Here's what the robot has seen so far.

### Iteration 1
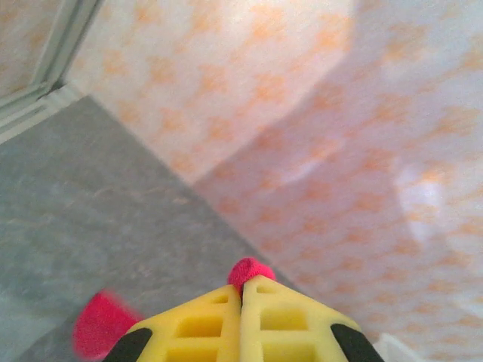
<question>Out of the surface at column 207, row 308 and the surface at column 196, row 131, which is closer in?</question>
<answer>The surface at column 207, row 308.</answer>
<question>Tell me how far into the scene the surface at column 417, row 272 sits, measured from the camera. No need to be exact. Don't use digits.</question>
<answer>Sixty-three centimetres.</answer>

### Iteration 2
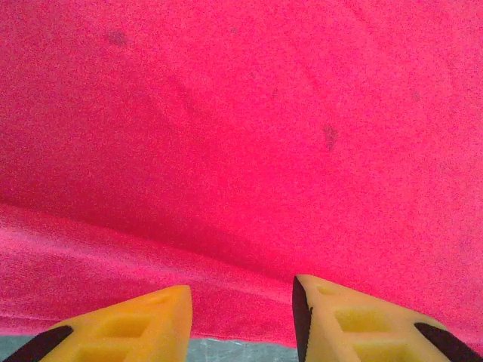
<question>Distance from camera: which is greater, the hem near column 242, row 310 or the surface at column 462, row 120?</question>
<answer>The surface at column 462, row 120.</answer>

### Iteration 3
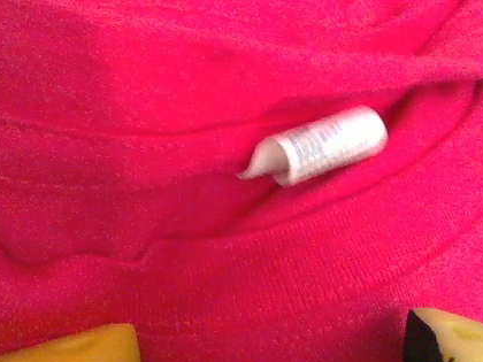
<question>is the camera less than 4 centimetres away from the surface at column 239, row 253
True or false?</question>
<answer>False.</answer>
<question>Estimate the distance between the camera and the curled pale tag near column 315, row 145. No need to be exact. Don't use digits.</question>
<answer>Eleven centimetres.</answer>
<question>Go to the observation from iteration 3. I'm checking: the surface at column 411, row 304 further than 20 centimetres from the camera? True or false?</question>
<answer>False.</answer>
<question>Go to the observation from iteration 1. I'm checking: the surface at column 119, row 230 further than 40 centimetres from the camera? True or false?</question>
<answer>True.</answer>
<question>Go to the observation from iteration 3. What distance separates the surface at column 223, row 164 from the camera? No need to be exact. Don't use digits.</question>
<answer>Ten centimetres.</answer>
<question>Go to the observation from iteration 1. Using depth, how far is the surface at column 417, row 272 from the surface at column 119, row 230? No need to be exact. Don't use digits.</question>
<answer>Sixty-one centimetres.</answer>
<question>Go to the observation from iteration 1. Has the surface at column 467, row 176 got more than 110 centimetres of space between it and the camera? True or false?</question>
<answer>False.</answer>
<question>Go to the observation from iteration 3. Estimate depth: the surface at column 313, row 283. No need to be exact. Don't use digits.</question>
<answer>Ten centimetres.</answer>
